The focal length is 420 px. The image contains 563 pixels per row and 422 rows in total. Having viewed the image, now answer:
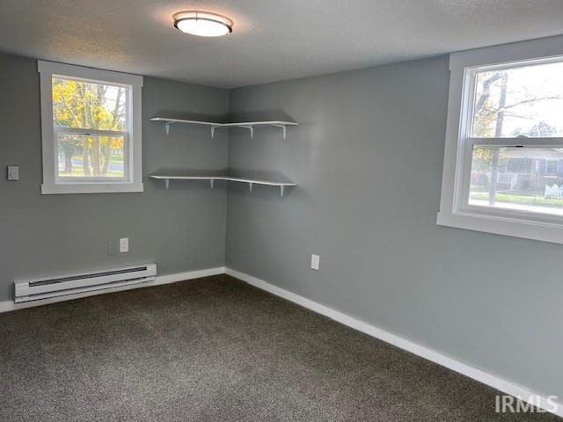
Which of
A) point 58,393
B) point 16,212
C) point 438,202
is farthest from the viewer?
point 16,212

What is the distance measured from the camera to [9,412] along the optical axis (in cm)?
223

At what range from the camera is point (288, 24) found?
2.33 m

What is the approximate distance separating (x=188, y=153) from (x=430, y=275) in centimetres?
278

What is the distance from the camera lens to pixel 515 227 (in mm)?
2549

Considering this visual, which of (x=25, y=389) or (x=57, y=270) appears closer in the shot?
(x=25, y=389)

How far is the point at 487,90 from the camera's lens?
8.92ft

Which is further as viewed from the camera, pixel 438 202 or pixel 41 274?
pixel 41 274

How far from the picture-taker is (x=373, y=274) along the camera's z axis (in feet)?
11.1

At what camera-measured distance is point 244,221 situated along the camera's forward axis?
15.3 ft

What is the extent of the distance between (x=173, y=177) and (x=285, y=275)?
1486 mm

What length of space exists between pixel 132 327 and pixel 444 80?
2.98 m

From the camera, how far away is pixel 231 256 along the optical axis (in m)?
4.88

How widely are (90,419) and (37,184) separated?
7.33ft

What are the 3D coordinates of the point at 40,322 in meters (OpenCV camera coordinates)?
(-1.94, 0.89, 3.39)

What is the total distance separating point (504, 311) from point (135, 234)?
3327 millimetres

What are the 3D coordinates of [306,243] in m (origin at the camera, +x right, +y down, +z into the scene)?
(0.23, 0.31, 3.95)

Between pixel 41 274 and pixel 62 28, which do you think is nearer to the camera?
pixel 62 28

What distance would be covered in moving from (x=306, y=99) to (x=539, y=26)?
1989mm

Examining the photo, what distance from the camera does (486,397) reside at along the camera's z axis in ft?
8.41

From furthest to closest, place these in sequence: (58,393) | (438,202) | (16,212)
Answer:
(16,212), (438,202), (58,393)

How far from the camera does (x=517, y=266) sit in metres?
2.57

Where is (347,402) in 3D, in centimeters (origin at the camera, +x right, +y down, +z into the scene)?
(39, 111, 246)
